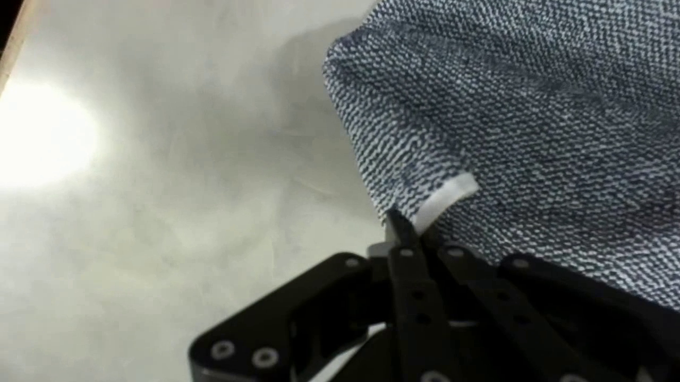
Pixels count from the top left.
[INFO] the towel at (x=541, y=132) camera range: 19 cm
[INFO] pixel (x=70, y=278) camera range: 32 cm
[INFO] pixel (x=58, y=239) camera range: 31 cm
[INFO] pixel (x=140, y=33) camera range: 25 cm
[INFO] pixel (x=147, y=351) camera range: 35 cm
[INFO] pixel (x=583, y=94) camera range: 20 cm
